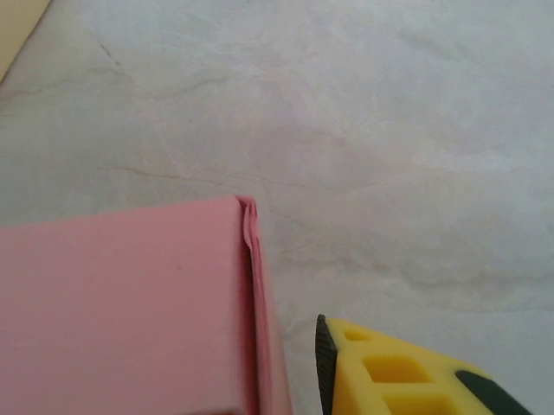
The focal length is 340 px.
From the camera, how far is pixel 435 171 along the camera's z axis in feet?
0.623

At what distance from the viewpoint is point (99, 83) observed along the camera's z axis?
0.186 meters

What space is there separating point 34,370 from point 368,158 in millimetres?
171

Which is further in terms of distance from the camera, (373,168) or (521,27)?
(521,27)

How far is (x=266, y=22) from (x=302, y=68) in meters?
0.039

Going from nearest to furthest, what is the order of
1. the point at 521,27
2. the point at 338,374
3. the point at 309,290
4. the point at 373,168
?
the point at 338,374 → the point at 309,290 → the point at 373,168 → the point at 521,27

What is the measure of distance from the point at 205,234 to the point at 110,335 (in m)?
0.050

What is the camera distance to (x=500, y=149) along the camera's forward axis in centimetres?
19.9

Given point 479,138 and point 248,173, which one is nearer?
point 248,173

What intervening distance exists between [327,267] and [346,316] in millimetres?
24

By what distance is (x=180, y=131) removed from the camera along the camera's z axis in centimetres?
18.2

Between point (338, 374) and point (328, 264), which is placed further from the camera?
point (328, 264)

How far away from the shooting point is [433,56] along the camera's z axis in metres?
0.214

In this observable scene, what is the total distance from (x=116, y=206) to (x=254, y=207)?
68 mm

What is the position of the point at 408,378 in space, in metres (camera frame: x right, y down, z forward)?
(0.028, 0.036, 0.071)

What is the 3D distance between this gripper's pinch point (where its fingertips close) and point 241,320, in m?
0.029

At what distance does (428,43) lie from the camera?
0.217 m

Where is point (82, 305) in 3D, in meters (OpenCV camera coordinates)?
(-0.066, 0.034, 0.117)

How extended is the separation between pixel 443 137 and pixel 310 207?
9.2cm

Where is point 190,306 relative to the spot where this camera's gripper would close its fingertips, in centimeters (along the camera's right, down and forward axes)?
(-3.0, -0.1, 2.5)

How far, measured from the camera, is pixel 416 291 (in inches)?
6.63

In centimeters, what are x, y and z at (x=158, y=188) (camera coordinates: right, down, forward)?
(-5.8, -1.0, 17.1)

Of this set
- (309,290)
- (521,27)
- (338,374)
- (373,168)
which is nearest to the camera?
(338,374)

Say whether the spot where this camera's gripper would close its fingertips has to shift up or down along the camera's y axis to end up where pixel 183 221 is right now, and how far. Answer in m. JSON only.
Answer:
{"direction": "up", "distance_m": 0.029}

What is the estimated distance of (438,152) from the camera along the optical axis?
0.635 ft

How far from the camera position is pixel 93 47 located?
0.193 meters

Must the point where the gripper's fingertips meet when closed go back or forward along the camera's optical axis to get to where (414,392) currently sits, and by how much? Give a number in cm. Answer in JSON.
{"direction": "back", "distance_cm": 3.6}
